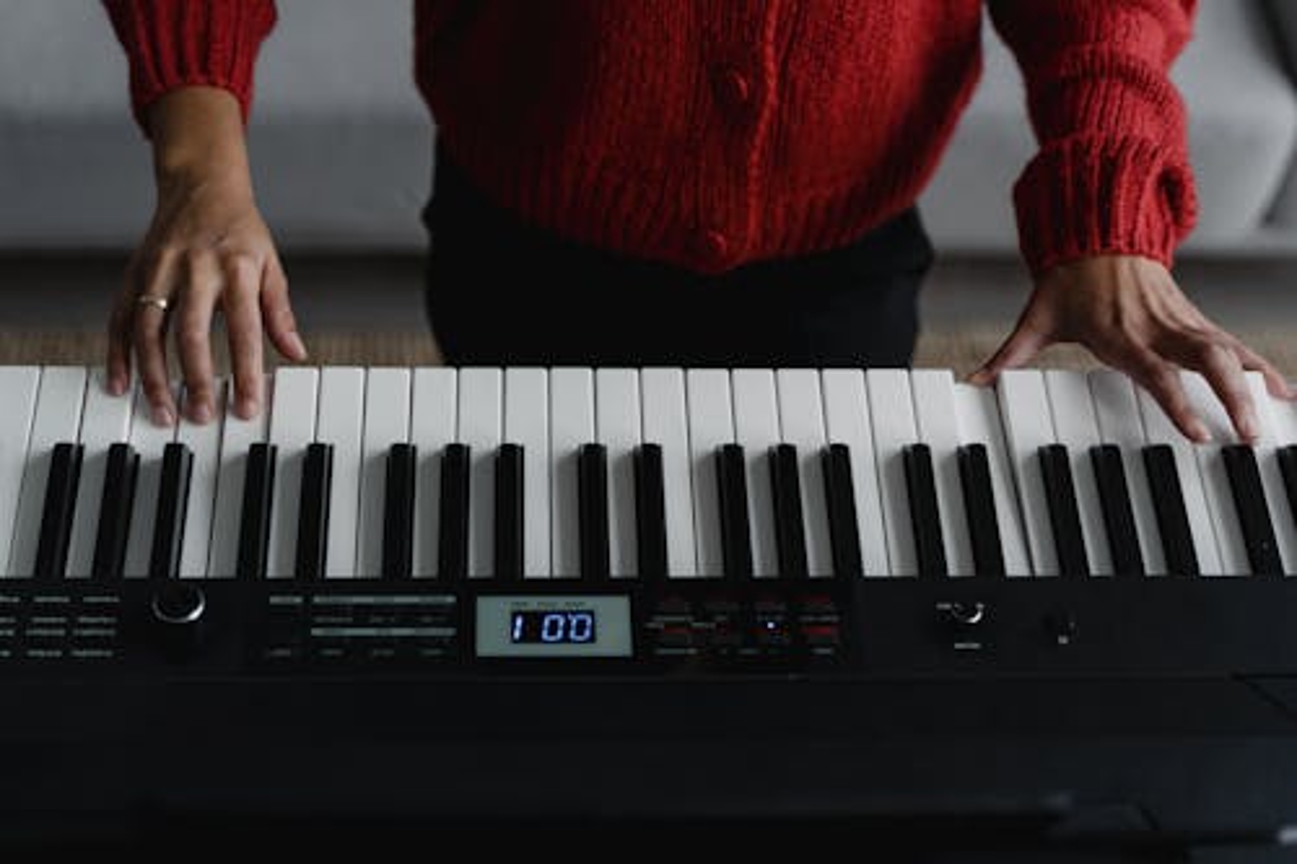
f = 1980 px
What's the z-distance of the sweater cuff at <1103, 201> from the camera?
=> 42.8 inches
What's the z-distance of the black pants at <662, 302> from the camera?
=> 49.1 inches
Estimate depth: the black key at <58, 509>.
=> 37.8 inches
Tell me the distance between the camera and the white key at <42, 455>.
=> 38.6 inches
